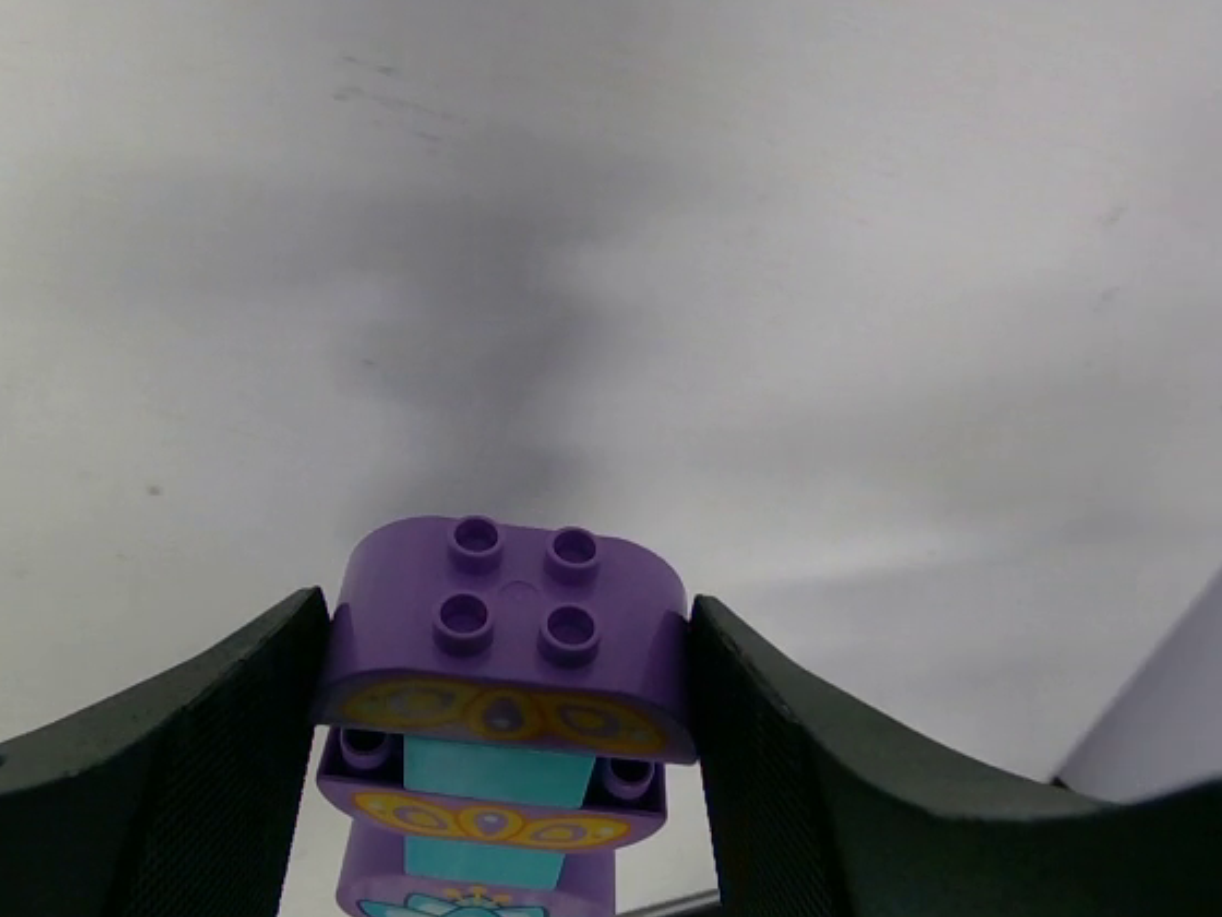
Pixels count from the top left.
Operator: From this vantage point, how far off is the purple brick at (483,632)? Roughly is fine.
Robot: About 12 centimeters.
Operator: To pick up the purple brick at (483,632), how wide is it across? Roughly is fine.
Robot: I'd put it at 3 centimeters.
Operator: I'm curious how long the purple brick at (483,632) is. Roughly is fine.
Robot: 5 centimeters or so.
